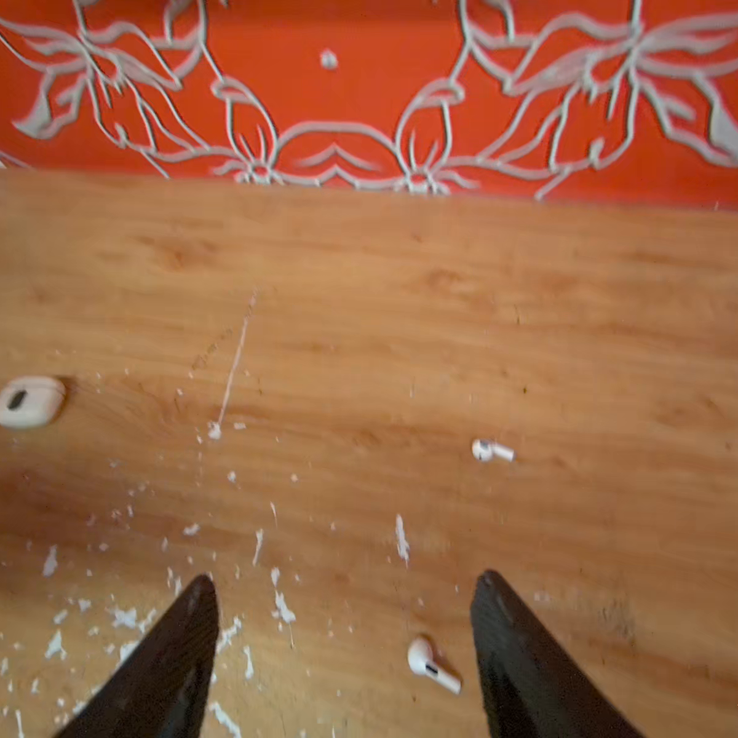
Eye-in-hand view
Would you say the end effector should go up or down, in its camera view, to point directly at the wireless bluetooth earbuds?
Down

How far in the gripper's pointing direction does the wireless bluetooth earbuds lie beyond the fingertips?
~79 mm

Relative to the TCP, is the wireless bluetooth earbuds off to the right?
Yes

